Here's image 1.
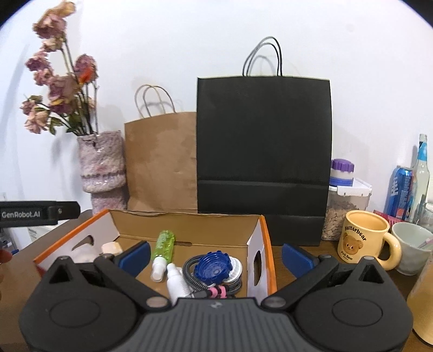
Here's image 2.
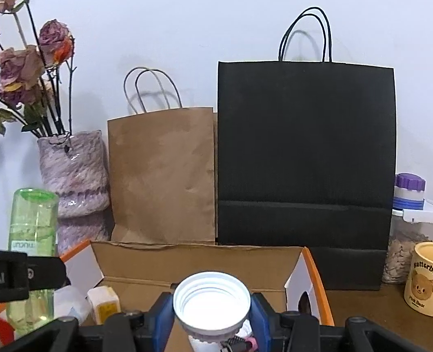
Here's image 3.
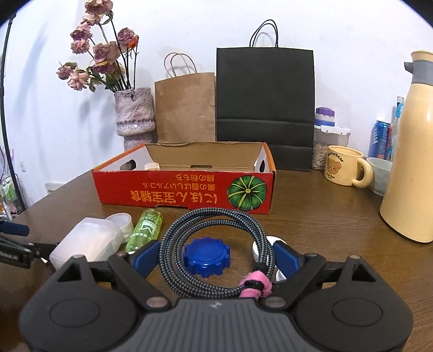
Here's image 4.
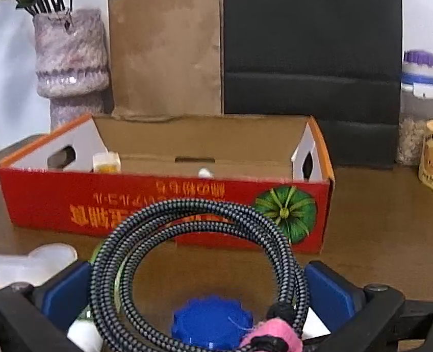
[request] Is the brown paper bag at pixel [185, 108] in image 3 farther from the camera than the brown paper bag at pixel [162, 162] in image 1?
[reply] Yes.
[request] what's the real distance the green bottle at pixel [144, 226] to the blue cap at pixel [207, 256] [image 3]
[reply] 8.7 cm.
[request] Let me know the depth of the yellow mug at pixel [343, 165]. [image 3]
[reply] 39.1 cm.
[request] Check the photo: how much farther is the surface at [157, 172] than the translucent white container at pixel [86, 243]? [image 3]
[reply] 11.0 cm.
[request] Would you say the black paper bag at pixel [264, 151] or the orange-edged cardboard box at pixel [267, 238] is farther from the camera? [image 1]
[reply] The black paper bag.
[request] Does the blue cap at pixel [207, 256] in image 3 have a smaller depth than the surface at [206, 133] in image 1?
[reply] Yes.
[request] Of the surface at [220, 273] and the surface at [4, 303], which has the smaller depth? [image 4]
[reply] The surface at [4, 303].
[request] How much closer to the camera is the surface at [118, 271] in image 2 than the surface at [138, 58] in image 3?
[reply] 11.7 cm.
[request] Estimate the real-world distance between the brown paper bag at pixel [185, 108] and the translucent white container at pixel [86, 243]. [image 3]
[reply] 47.5 cm.
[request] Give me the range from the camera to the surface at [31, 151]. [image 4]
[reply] 40.5 cm.
